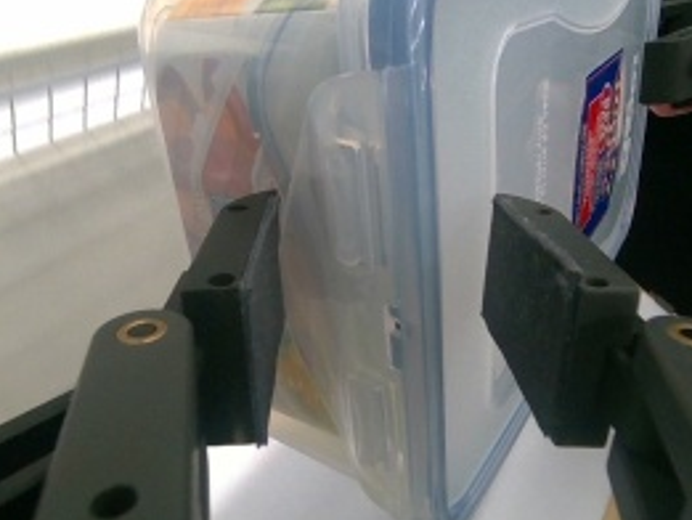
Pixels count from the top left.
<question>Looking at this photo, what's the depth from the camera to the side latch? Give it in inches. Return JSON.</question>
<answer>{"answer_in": 4.4}</answer>
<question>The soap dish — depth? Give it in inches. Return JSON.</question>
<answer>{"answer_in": null}</answer>
